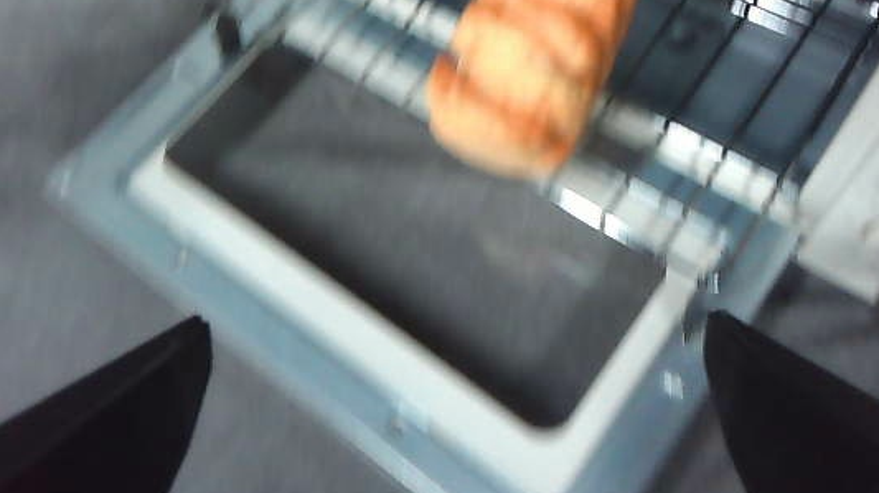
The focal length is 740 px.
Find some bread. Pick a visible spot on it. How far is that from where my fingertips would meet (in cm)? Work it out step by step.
Where the fingertips would meet: pixel (462, 337), depth ≈ 12.3 cm
Bread: pixel (518, 78), depth ≈ 24.8 cm
Forward = object depth - fingertip depth = 24.8 - 12.3 = 12.5 cm
Right of the fingertips ≈ 2.0 cm
Down from the fingertips ≈ -5.7 cm
Distance = √(forward² + right² + down²) = √(12.5² + 2.0² + (-5.7)²) = 13.9 cm
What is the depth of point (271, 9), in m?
0.385
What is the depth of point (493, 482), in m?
0.272
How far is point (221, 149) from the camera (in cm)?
40.0
